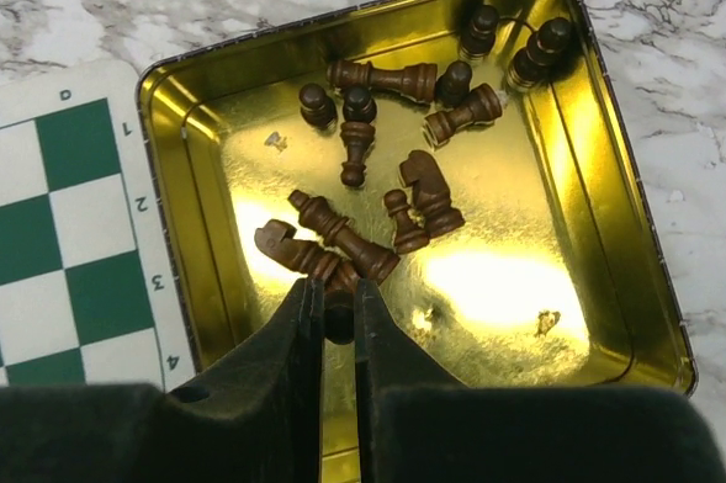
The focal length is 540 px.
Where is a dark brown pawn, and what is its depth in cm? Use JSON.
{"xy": [409, 234], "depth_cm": 22.7}
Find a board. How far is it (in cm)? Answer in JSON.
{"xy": [6, 284], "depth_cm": 24.9}
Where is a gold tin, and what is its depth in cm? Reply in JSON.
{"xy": [533, 300], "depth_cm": 23.6}
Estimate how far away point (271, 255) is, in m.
0.228
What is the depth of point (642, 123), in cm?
24.4
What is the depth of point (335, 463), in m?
0.226
